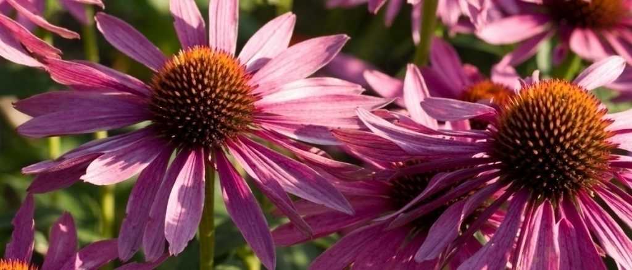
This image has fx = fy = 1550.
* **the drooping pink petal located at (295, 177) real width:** 0.9 centimetres
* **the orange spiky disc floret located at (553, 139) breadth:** 3.5 centimetres
